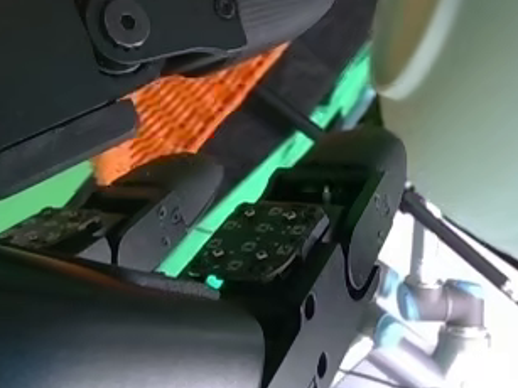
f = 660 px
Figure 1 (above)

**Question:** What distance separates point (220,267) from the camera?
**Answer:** 11.0 cm

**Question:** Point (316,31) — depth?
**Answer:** 106.4 cm

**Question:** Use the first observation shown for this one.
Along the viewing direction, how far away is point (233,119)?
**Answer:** 98.8 cm

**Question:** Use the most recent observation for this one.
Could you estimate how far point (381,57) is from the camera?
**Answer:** 33.3 cm

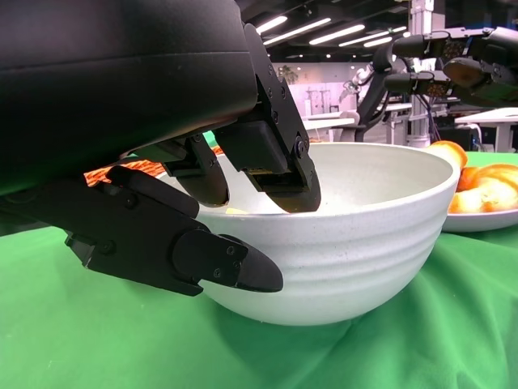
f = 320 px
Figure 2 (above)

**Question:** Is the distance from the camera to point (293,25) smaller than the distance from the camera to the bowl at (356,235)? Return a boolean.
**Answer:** false

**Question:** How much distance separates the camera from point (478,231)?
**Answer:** 29.4 cm

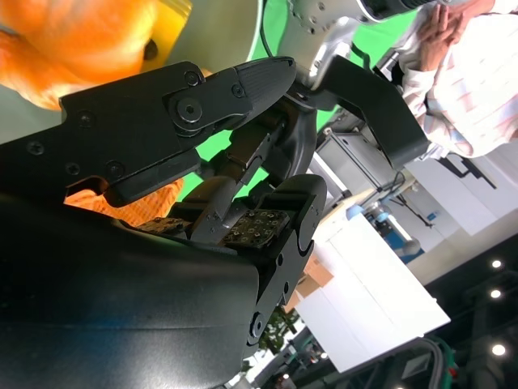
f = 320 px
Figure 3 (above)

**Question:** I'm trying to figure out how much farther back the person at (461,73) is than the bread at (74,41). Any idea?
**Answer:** 69.3 cm

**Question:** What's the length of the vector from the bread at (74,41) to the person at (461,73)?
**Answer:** 97.2 cm

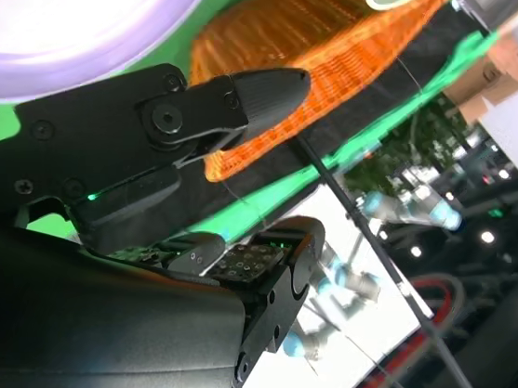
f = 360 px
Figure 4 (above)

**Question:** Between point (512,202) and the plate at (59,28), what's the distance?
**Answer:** 595.1 cm

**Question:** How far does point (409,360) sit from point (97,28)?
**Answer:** 401.7 cm

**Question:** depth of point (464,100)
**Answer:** 230.9 cm

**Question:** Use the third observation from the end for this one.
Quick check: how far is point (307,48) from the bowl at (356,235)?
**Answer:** 589.4 cm

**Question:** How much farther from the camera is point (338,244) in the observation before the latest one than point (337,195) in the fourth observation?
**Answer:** 143.7 cm

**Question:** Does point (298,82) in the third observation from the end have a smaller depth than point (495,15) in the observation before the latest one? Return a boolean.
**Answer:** false

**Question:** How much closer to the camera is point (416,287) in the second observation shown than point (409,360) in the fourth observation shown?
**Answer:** 327.1 cm

